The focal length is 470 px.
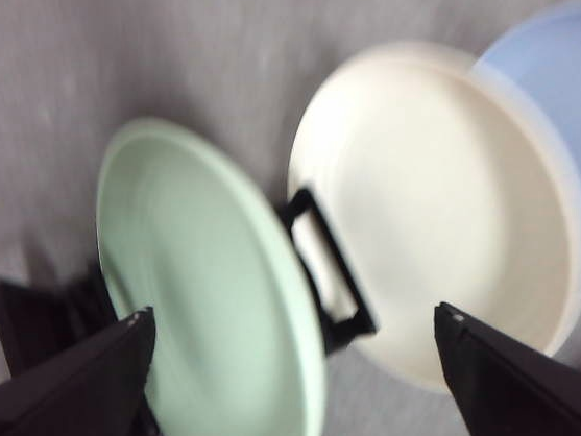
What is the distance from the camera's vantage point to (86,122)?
38.8cm

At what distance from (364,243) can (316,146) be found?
3.01 inches

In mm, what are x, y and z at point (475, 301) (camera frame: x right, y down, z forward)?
(104, 47, 266)

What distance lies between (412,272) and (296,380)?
0.454ft

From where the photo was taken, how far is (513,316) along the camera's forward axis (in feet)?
0.821

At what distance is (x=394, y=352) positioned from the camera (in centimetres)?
31.4

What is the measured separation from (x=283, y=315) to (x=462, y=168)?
13.8 cm

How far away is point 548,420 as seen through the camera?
85mm

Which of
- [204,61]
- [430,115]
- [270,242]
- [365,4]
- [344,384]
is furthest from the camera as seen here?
[365,4]

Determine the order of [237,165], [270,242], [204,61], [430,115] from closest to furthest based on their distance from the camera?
[270,242] < [430,115] < [237,165] < [204,61]

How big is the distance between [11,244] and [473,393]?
343 millimetres

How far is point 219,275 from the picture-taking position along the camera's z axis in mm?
239

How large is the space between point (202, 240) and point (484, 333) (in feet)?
0.524

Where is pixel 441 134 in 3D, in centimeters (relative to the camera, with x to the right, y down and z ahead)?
(8.6, -4.8, 27.0)

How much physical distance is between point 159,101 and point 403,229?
0.235 meters

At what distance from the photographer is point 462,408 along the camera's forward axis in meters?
0.118

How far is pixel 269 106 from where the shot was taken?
0.421m

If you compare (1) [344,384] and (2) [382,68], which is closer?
(2) [382,68]

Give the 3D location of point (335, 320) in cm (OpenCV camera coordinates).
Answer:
(3.2, 7.2, 33.1)

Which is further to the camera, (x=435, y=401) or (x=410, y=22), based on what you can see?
(x=410, y=22)

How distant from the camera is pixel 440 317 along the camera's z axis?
131mm

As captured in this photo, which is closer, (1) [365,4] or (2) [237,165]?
(2) [237,165]

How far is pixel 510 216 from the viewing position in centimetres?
24.6
